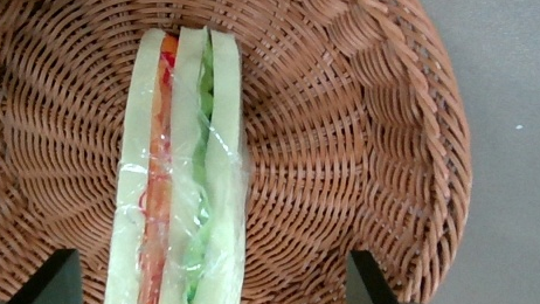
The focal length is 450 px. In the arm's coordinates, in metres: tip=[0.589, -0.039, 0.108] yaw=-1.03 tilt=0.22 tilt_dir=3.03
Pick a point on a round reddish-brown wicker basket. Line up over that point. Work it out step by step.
Round reddish-brown wicker basket: pixel (14, 0)
Spot straight below the gripper: (228, 221)
Error right in the picture ≈ -0.118 m
Error up in the picture ≈ 0.083 m
Picture right, in the arm's axes = (cos(yaw), sin(yaw)) = (cos(-1.03), sin(-1.03)) = (0.515, -0.857)
Picture up, in the arm's axes = (-sin(yaw), cos(yaw)) = (0.857, 0.515)
Move = error right × picture right + error up × picture up = -0.118 × (0.515, -0.857) + 0.083 × (0.857, 0.515) = (0.010, 0.144) m
New position = tip + move = (0.589, -0.039) + (0.010, 0.144) = (0.599, 0.105) m
Distance to move = √(0.010² + 0.144²) = 0.144 m
Lined up to begin with (within 0.02 m)? 0.144 ≥ 0.02, so no
